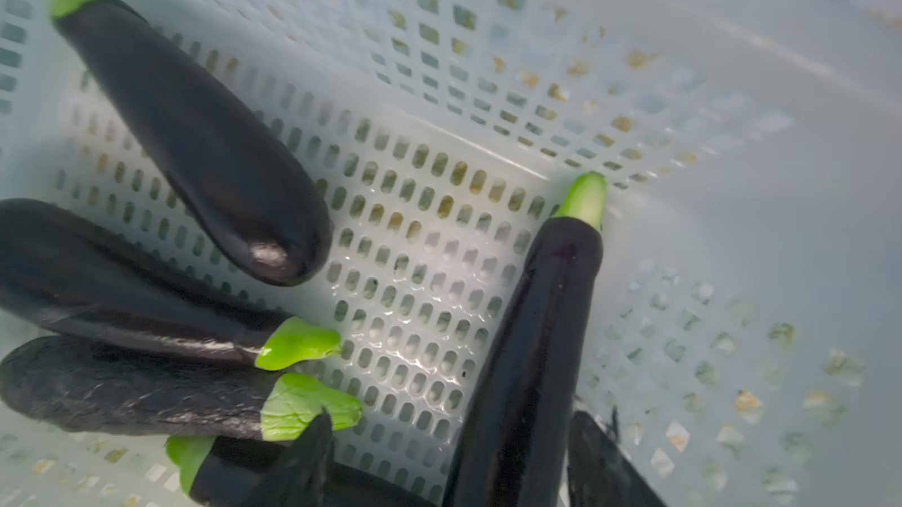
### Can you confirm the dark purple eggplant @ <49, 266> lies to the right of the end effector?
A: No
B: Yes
A

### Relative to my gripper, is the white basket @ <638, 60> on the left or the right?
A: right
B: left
A

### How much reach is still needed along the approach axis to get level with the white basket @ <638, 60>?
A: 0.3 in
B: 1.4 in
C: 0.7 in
B

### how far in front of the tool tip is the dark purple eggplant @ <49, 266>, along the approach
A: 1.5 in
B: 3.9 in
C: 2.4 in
C

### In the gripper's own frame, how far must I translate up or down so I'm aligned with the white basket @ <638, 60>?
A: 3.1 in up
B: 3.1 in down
A

